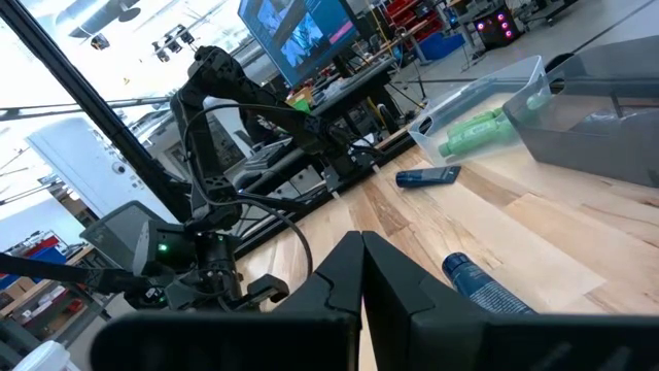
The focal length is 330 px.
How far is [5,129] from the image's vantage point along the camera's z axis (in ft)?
10.726

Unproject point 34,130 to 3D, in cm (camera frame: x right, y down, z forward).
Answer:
(-288.6, -55.0, 322.7)

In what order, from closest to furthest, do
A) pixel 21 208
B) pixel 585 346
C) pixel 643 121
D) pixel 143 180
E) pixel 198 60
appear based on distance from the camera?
1. pixel 585 346
2. pixel 643 121
3. pixel 198 60
4. pixel 143 180
5. pixel 21 208

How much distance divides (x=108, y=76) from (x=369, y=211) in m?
4.219

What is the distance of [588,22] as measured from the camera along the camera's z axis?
9.917 feet

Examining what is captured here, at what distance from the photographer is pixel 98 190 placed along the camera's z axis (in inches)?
136.09

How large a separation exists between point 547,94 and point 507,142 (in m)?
0.079

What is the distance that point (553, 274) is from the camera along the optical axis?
0.927 ft

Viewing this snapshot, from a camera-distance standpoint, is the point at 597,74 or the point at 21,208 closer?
the point at 597,74

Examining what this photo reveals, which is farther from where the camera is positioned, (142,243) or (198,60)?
(198,60)

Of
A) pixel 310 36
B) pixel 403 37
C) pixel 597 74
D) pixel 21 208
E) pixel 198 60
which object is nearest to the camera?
pixel 597 74

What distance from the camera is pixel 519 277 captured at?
0.983 ft

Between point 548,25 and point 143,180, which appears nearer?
point 143,180

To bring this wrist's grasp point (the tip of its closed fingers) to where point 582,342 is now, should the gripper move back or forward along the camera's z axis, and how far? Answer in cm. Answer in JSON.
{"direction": "back", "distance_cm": 7.4}

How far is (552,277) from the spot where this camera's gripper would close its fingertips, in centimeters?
25.4

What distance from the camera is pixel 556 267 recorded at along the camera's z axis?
11.30 inches

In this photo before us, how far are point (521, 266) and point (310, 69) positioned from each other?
0.990 meters

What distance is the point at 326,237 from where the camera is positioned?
0.604 m

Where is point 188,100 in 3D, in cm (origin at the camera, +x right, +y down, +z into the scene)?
(-22.1, -13.5, 52.1)

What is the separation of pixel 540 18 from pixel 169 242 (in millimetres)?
4500

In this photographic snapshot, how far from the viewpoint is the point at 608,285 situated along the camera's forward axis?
24.9cm

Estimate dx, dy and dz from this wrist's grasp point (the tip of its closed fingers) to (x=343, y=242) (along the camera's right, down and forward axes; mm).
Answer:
(-7, -3, -16)

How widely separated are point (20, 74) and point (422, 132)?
422.9 centimetres

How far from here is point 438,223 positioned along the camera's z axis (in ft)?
1.450

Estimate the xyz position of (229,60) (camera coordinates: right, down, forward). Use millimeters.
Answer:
(-173, -217, 571)

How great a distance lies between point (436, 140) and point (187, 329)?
1.865 feet

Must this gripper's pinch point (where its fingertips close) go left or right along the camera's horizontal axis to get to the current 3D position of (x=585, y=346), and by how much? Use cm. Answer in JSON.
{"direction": "right", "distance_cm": 1.7}
